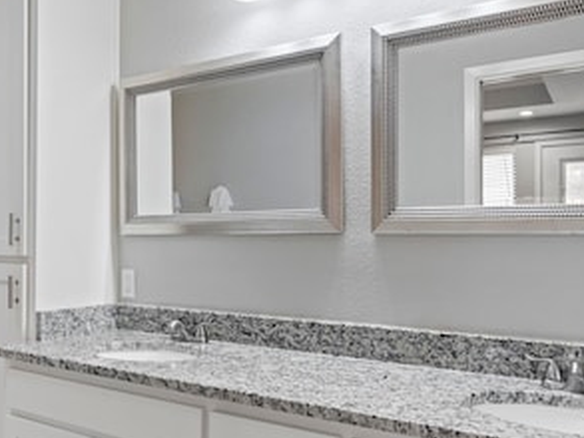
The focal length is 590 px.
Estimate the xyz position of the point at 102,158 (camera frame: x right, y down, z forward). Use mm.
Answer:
(-718, -229, 2156)

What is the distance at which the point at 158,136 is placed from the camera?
2153 millimetres

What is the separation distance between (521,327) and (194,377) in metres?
0.84

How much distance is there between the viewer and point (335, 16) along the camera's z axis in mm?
1867

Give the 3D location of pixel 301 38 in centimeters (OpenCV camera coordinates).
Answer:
(2, -56, 191)

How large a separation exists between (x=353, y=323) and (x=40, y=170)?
3.69 ft

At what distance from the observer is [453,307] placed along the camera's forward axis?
1.68 meters

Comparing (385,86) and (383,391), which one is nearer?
(383,391)

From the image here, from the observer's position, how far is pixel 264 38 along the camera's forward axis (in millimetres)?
1977

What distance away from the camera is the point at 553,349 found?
5.07 ft

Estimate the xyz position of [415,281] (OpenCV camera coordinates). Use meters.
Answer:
(0.33, 0.18, 1.73)

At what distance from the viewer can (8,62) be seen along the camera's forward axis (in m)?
1.95

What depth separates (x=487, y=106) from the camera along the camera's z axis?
5.51 feet

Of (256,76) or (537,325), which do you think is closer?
(537,325)

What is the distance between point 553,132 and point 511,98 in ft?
0.45

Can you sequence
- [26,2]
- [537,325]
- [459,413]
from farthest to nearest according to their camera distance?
[26,2] → [537,325] → [459,413]

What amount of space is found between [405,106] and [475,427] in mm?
934

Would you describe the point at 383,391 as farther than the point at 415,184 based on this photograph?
No

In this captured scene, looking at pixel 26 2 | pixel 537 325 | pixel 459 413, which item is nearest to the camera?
pixel 459 413

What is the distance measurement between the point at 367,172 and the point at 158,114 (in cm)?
83

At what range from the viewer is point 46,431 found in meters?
1.60

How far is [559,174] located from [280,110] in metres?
0.81

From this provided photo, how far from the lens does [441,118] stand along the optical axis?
5.65ft
